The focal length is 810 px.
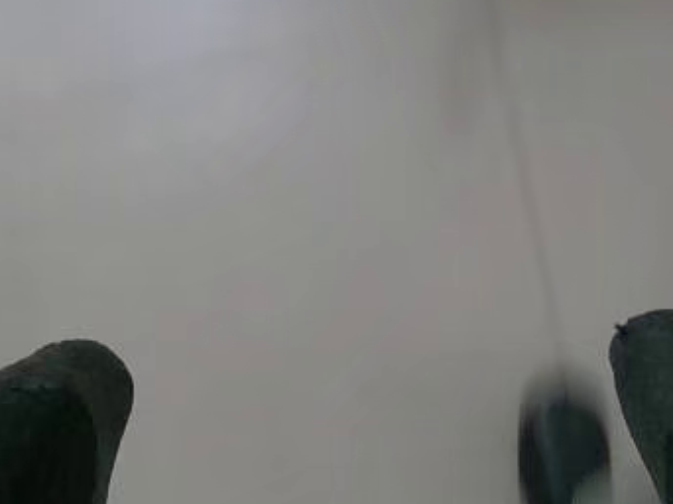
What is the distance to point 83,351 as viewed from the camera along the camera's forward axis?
0.305 feet

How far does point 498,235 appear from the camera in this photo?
2.123 ft

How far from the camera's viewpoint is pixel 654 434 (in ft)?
0.29

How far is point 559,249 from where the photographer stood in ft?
2.11

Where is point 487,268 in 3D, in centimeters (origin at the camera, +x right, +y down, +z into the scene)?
(12.1, 1.4, 64.4)

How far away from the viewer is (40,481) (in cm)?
7.2

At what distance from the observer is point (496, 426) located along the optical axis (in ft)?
2.06

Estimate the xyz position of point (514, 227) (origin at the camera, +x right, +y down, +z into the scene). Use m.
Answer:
(0.143, -0.019, 0.647)

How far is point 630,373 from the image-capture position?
0.10 m

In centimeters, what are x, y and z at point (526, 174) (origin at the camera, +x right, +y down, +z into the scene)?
(15.4, -6.2, 65.3)

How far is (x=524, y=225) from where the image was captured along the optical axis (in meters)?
0.65

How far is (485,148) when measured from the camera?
0.66 meters
